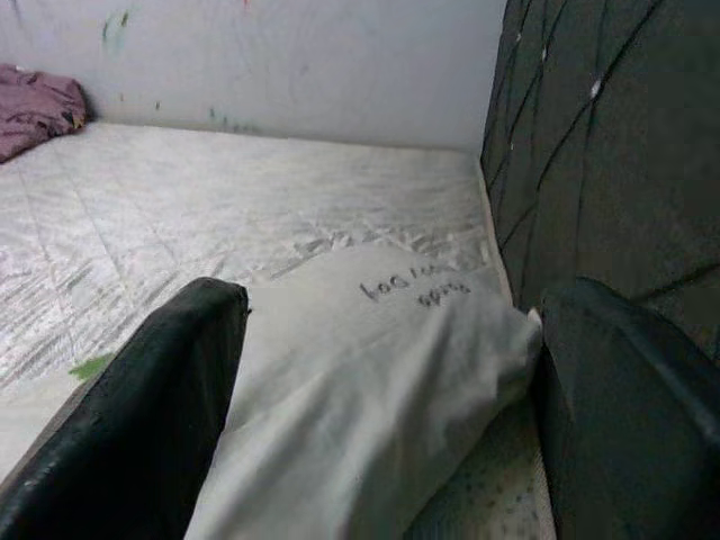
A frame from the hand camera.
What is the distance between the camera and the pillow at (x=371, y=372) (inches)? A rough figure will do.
Roughly 16 in.
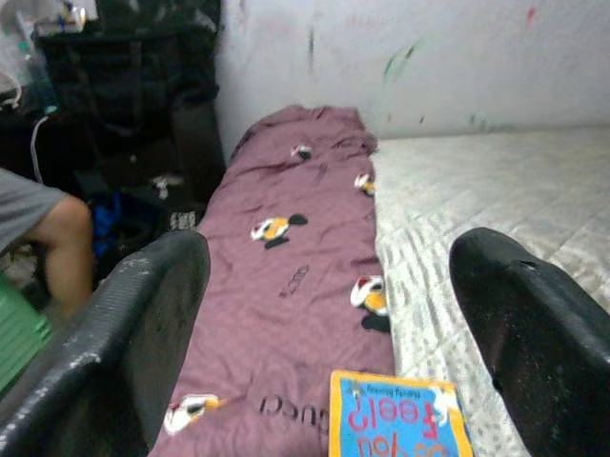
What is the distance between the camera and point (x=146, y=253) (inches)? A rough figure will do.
Roughly 3 in.
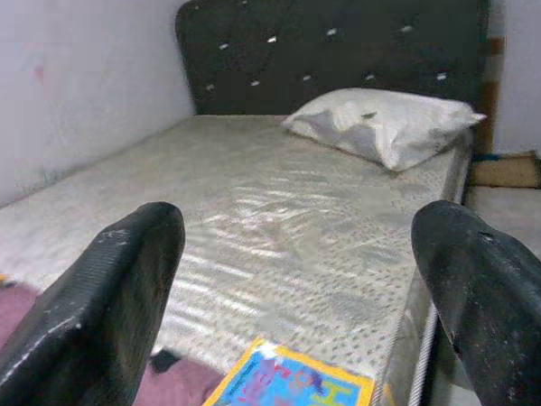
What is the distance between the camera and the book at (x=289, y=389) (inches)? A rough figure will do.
Roughly 19 in.
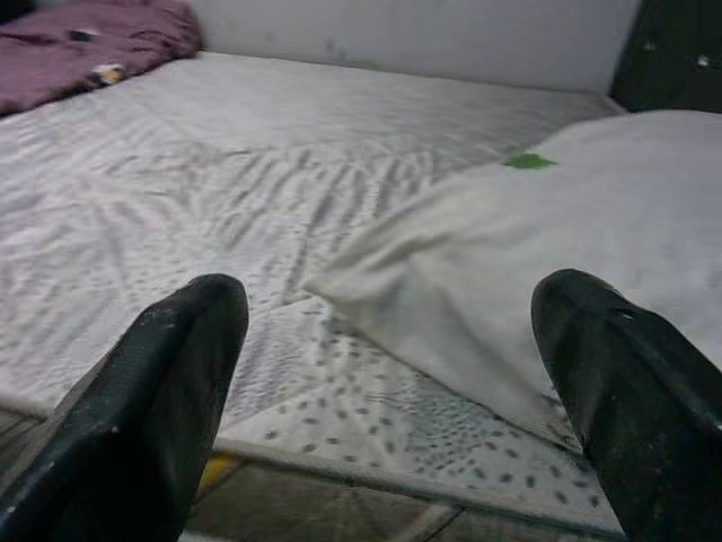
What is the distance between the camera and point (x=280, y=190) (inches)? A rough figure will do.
Roughly 25 in.
